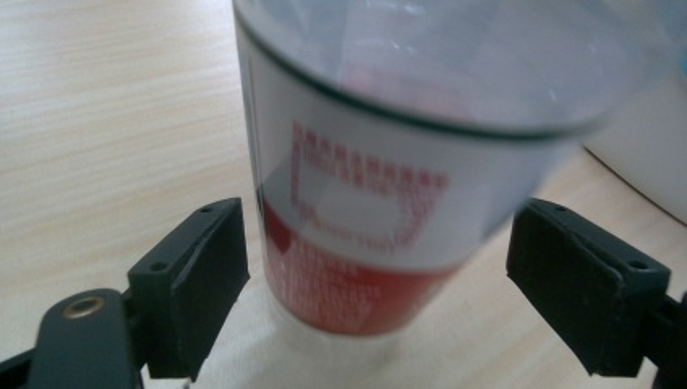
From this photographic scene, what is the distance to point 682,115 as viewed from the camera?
181 mm

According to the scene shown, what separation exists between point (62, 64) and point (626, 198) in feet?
1.201

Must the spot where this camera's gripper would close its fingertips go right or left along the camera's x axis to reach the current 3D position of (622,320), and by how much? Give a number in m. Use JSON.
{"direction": "right", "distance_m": 0.042}

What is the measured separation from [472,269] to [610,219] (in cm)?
9.9

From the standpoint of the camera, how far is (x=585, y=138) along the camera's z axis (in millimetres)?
229

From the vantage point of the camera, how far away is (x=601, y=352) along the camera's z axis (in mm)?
68

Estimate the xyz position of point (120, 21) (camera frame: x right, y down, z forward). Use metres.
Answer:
(-0.166, -0.129, 0.261)

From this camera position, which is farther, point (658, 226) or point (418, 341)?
point (658, 226)

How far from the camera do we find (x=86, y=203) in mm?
168

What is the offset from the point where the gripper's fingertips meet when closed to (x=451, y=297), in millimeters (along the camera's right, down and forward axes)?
(40, 41, 49)

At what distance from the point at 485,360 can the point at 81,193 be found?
0.202 meters

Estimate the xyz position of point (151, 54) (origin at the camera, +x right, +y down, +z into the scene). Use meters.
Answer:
(-0.132, -0.097, 0.242)

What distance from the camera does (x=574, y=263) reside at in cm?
7.5

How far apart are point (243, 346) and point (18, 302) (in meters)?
0.091

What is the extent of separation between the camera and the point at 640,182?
211 millimetres

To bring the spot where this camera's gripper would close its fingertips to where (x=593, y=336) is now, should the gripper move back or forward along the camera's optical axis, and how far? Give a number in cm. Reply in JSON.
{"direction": "back", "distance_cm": 4.2}

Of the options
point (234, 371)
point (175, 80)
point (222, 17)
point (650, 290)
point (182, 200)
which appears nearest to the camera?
point (650, 290)

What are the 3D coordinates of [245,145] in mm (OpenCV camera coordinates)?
(-56, -28, 202)

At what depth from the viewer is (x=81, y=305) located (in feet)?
0.199

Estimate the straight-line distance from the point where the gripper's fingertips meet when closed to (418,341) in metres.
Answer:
0.069

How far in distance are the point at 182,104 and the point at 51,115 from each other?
0.230ft

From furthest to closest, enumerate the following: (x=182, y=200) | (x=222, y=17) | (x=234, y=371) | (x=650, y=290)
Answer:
(x=222, y=17)
(x=182, y=200)
(x=234, y=371)
(x=650, y=290)

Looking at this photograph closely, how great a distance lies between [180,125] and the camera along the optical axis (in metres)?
0.205

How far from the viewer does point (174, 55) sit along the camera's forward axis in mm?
244

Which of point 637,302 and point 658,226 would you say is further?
point 658,226
